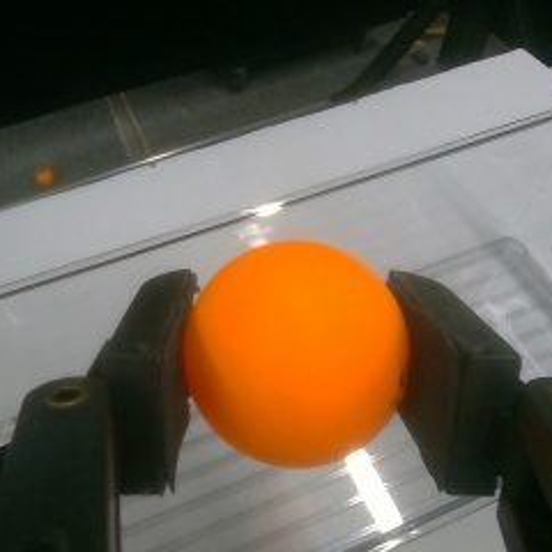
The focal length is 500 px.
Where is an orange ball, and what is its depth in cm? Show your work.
Position in the image: (295, 353)
Opposite edges: (185, 354), (408, 354)
Apparent size = 408 - 185 = 223 px
Real size ≈ 3.7 cm
Distance = focal length * real size / apparent size = 500 * 3.7 / 223 = 8.3 cm
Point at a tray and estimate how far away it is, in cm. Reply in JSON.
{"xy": [541, 212], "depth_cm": 21.1}
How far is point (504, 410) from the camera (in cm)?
7.0
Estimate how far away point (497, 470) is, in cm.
7.2
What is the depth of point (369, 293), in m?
0.084
